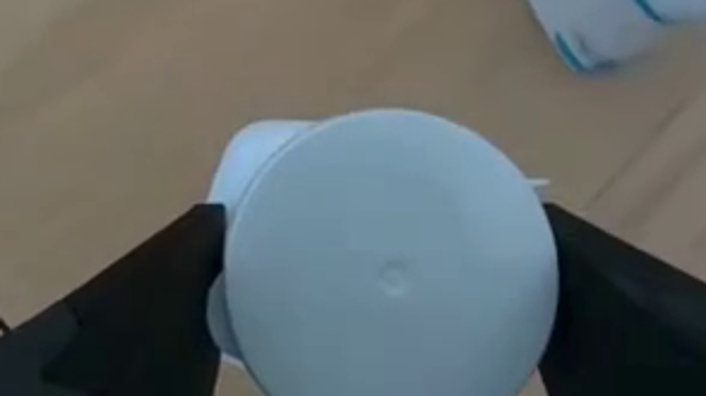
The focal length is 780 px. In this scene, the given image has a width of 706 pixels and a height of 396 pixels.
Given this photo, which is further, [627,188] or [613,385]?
[627,188]

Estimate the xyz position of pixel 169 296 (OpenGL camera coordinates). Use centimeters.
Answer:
(-1.8, -1.0, -7.8)

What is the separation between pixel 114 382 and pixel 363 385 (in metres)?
0.037

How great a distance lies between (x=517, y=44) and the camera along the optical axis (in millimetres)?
225

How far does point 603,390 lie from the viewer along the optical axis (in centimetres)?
8.6

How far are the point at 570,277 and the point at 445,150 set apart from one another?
0.067 feet

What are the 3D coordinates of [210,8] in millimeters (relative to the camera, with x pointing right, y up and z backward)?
(-42, 55, -221)

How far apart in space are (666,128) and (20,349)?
207 mm

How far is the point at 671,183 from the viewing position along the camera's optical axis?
9.09 inches

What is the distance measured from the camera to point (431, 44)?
22.2 centimetres

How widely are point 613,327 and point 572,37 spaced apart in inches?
5.42

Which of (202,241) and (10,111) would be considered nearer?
(202,241)

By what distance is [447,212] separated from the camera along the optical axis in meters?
0.094

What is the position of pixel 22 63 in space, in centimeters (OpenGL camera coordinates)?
(-9.7, 4.0, -22.1)

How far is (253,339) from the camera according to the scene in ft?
0.303

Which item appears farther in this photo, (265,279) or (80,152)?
(80,152)

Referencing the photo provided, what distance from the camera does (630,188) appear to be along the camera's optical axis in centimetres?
23.1

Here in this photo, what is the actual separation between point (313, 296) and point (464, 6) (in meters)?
0.151

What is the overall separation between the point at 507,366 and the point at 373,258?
0.020 meters

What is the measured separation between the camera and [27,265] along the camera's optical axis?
0.219 metres

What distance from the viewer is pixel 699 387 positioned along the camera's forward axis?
69 mm
